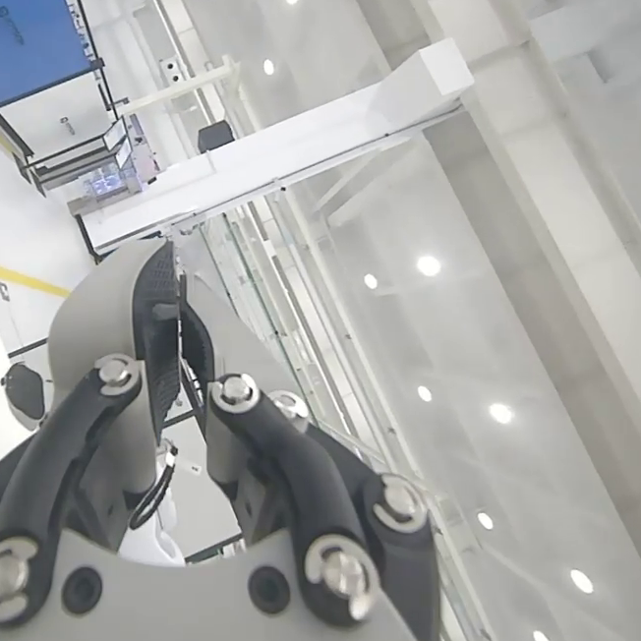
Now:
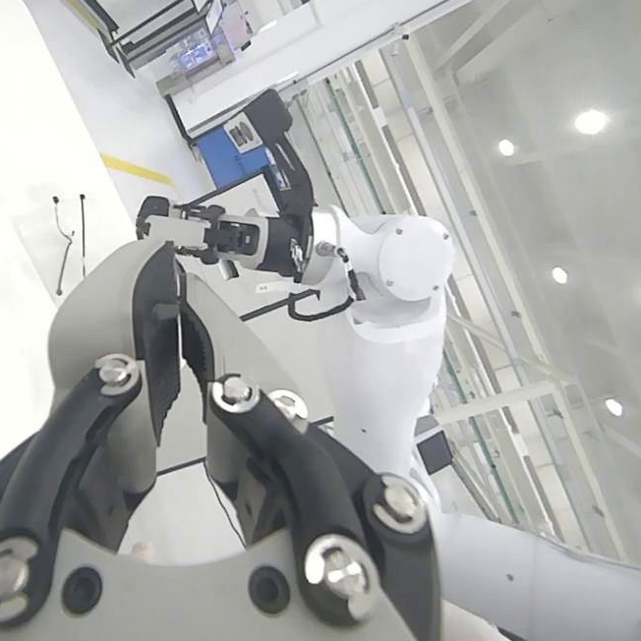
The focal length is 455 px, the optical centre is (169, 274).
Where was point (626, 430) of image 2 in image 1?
[498, 544]
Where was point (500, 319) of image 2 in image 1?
[380, 435]
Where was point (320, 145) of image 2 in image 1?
[219, 268]
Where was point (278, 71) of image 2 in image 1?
[180, 204]
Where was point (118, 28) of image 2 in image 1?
[33, 154]
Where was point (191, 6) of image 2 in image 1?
[102, 145]
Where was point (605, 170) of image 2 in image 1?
[445, 306]
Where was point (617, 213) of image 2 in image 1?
[460, 343]
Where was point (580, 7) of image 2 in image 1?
[411, 177]
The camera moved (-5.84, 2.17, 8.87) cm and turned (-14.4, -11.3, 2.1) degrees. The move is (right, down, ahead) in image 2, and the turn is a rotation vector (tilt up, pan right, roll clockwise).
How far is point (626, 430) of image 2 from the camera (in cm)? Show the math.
In image 1: (498, 544)
Lens distortion: too large to triangulate
Depth by eye: about 333.8 cm
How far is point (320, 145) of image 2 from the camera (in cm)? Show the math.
In image 1: (219, 268)
Lens distortion: small
Without the rotation = (219, 268) rotated by (14.4, 11.3, -2.1) degrees = (315, 144)
Shift in x = 315 - 320 = -5 px, too small to triangulate
Depth by eye: about 463.7 cm
